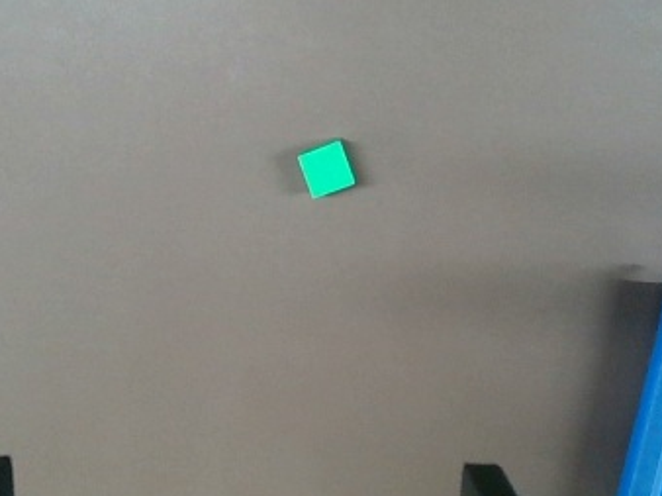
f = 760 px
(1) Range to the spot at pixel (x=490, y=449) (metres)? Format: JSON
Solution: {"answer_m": 0.665}
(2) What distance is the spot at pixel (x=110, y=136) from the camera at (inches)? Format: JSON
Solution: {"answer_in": 23.9}
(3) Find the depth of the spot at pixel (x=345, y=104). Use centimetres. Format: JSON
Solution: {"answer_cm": 59.9}
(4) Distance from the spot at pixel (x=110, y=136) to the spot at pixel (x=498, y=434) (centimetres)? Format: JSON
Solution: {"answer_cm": 41.1}
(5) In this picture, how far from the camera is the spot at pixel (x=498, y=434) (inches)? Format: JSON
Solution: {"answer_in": 26.0}
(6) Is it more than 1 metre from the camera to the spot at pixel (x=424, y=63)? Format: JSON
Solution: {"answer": false}
